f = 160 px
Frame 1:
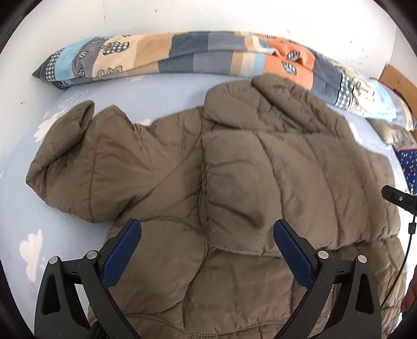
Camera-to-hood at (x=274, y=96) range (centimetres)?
22.1

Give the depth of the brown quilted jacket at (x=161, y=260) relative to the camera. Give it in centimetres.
11.8

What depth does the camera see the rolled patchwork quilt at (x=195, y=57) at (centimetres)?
37.4

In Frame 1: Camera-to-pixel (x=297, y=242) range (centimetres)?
7.5

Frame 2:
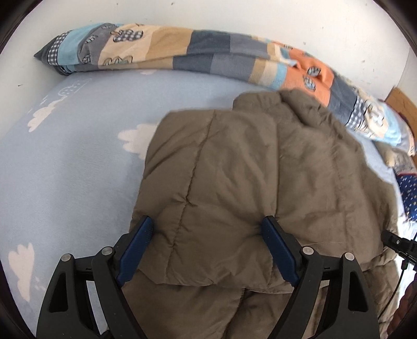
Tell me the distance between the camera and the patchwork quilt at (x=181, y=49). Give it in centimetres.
33.6

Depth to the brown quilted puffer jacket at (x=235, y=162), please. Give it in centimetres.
12.5

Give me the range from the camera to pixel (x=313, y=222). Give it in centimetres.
10.0

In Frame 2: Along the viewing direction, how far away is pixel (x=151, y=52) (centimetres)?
33.8

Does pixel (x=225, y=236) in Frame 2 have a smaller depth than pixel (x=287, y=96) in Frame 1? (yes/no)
Yes

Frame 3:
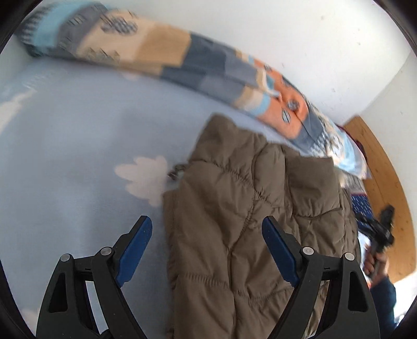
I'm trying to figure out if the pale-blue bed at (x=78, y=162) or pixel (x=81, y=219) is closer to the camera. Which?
pixel (x=81, y=219)

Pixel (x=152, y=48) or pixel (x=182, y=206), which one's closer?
pixel (x=182, y=206)

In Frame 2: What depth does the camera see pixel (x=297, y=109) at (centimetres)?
20.7

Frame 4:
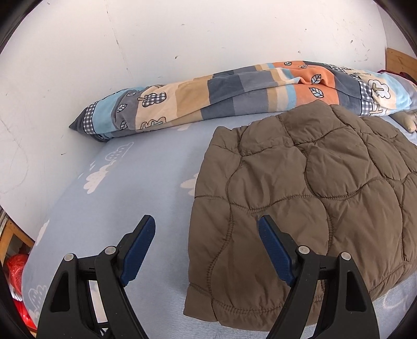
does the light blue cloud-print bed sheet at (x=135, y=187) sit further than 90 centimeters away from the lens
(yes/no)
No

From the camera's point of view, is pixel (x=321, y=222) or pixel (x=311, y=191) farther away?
pixel (x=311, y=191)

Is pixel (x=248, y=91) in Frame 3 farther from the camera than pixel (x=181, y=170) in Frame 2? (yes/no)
Yes

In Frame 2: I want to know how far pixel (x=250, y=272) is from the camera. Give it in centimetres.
8.8

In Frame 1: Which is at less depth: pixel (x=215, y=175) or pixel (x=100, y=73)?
pixel (x=215, y=175)

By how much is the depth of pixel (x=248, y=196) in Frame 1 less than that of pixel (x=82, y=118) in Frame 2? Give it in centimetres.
12.0

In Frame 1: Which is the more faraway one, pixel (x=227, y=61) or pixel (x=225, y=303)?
pixel (x=227, y=61)

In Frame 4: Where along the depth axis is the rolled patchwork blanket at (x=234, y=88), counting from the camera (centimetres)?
45.2

